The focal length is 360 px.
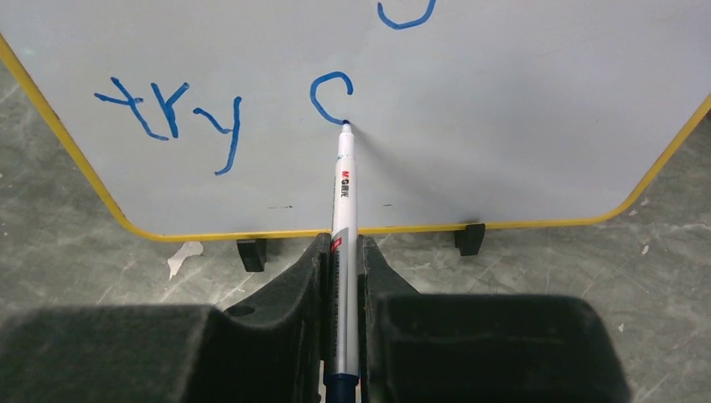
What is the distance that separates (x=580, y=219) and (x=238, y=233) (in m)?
0.246

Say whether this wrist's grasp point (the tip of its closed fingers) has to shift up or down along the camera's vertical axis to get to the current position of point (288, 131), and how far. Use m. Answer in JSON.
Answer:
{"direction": "up", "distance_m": 0.055}

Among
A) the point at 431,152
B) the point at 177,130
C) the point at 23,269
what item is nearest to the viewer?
the point at 177,130

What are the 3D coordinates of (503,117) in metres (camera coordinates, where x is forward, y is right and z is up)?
(0.196, 0.076, 0.045)

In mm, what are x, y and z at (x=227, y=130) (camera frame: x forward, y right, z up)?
(191, -71, 36)

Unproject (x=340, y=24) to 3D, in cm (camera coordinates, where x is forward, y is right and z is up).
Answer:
(15.7, -0.9, 7.6)

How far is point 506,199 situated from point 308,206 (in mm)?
132

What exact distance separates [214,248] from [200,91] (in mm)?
141

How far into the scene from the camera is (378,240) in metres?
0.284

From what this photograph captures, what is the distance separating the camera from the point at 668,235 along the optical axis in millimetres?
299

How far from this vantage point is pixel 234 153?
20.2 cm

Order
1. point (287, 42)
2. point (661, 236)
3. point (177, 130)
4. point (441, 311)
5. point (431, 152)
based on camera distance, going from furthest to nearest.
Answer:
point (661, 236), point (431, 152), point (177, 130), point (287, 42), point (441, 311)

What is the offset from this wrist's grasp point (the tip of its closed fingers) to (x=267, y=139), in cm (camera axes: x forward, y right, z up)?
(4.8, -4.6, 5.1)

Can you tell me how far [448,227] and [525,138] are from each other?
0.081 meters

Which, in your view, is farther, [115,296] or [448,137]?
[115,296]

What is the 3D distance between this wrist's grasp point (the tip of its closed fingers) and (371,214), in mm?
98

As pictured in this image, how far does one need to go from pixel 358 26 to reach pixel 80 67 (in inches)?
4.98

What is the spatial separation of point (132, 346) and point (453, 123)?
0.187 metres

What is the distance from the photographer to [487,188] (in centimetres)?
23.5

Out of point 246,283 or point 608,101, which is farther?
point 246,283

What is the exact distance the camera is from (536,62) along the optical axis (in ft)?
0.574

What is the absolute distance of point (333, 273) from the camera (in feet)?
0.398

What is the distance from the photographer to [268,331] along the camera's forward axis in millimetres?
53

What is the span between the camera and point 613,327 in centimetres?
28.8

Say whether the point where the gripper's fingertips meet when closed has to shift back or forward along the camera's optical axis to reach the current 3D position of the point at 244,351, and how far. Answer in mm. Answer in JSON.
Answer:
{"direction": "back", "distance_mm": 101}

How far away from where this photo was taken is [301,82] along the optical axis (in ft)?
0.574

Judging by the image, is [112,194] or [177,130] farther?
[112,194]
